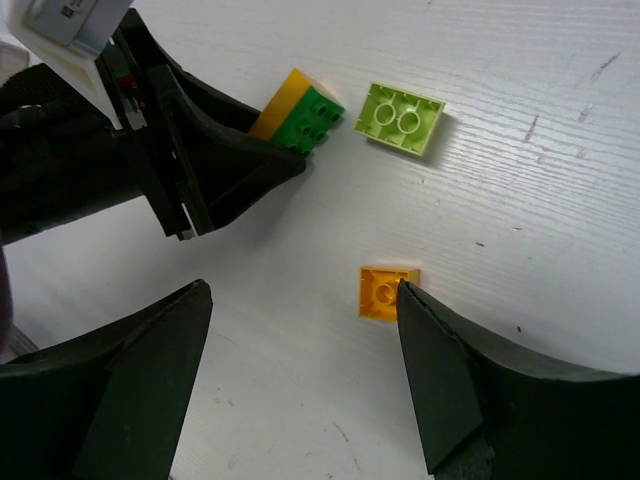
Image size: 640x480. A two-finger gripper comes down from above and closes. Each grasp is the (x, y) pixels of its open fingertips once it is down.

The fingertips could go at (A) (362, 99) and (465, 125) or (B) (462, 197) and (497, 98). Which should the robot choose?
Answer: A

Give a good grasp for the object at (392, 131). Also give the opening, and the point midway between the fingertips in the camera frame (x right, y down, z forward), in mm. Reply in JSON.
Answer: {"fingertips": [[388, 166], [423, 81]], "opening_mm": 54, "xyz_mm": [53, -75, 242]}

